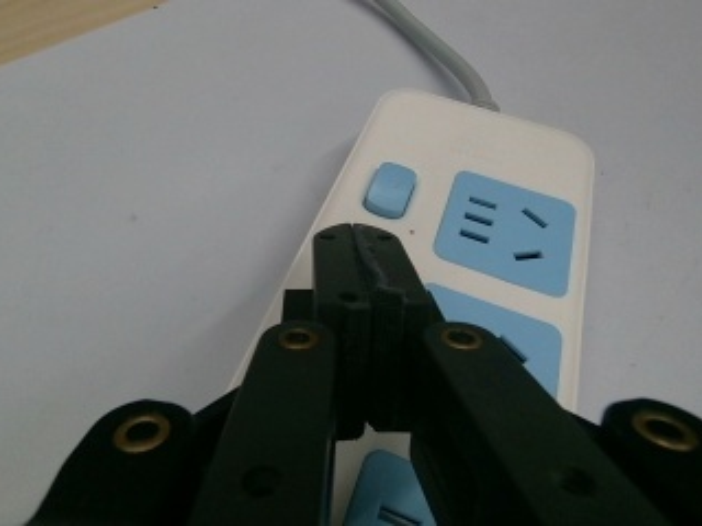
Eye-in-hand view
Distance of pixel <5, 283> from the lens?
roughly 13.9cm
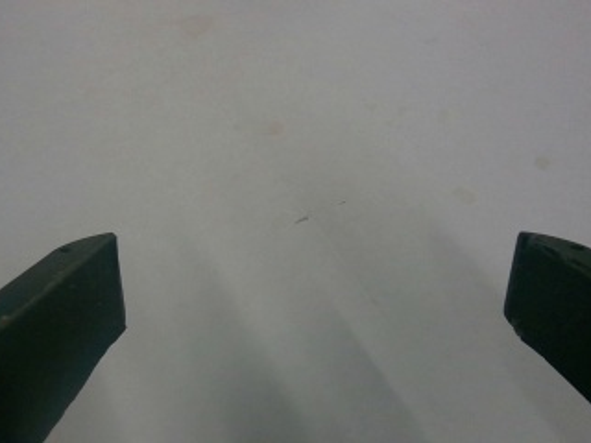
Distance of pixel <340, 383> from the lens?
roughly 14.2cm
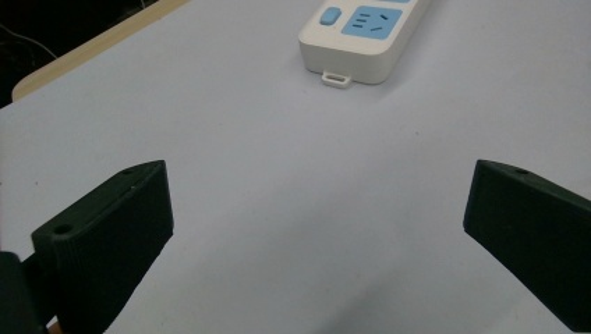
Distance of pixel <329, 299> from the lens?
roughly 15.3cm
